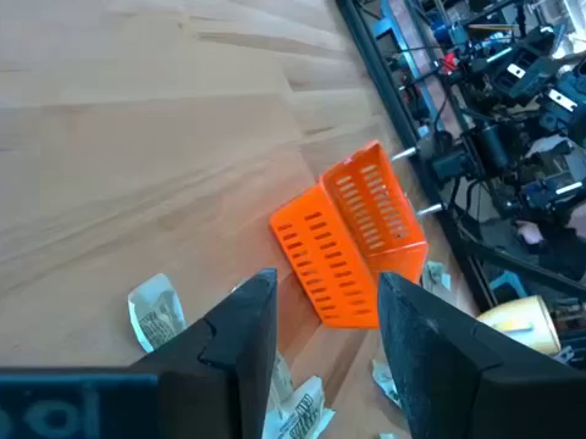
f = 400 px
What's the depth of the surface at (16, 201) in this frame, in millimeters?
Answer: About 151 mm
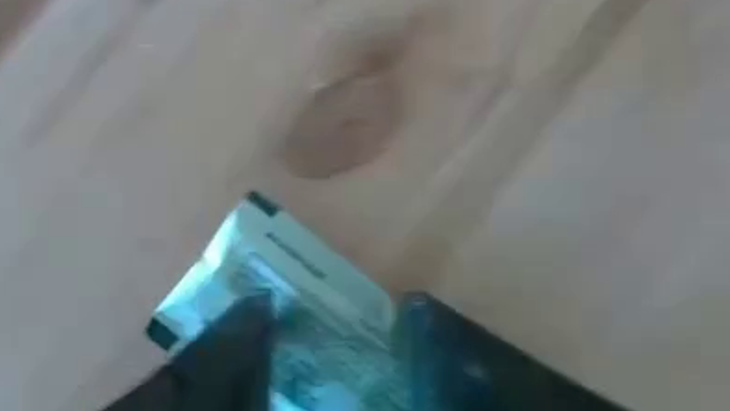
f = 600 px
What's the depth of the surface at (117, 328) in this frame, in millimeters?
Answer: About 99 mm
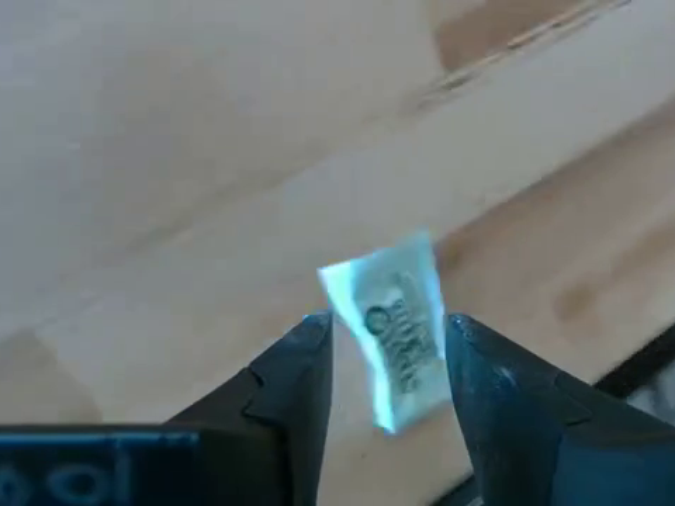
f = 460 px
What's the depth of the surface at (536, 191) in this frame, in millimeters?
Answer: About 152 mm
